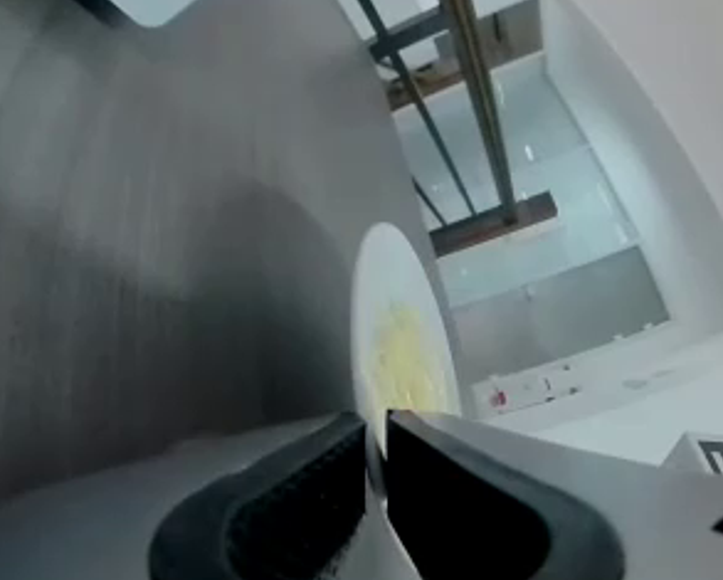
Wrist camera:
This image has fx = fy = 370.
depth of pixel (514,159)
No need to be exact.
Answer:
425 cm
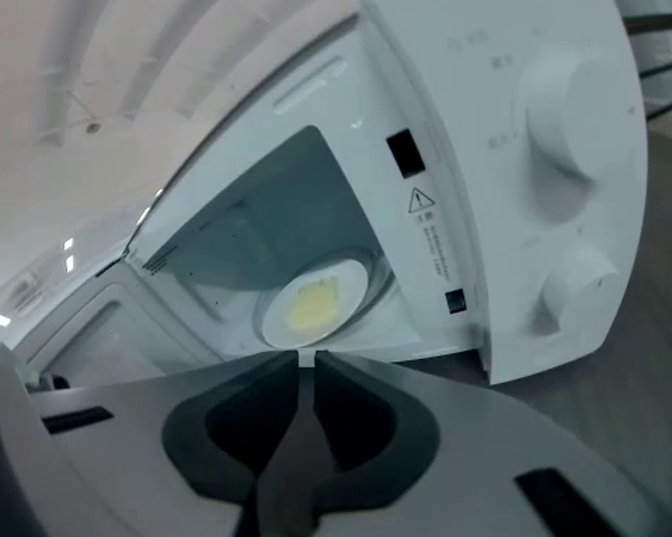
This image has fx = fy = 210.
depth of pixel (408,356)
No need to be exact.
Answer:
20 cm
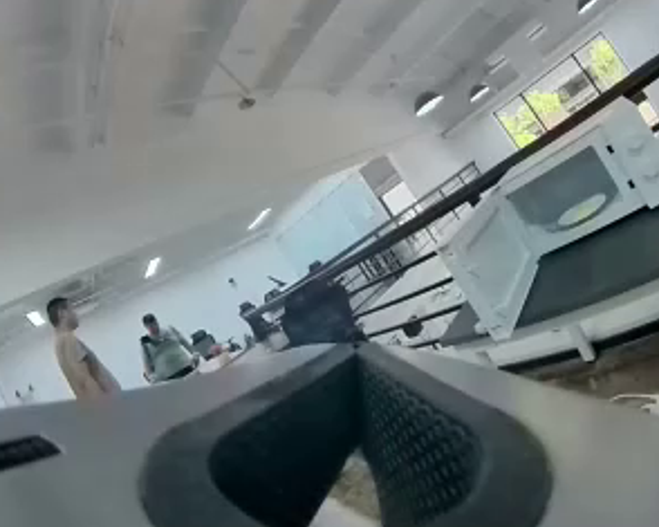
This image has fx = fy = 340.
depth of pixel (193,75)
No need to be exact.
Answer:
361 cm
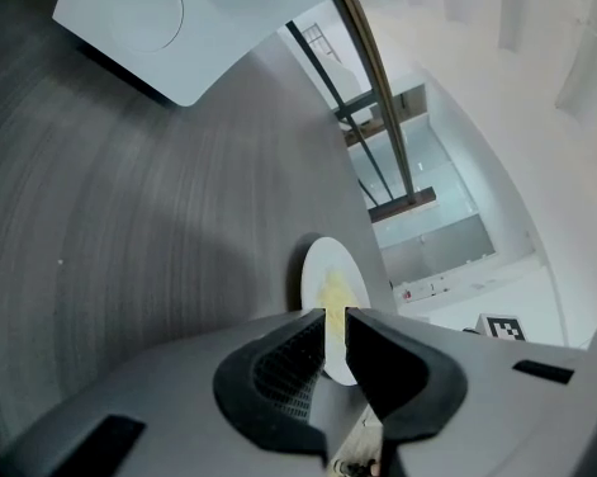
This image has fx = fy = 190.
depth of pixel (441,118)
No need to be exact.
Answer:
288 cm
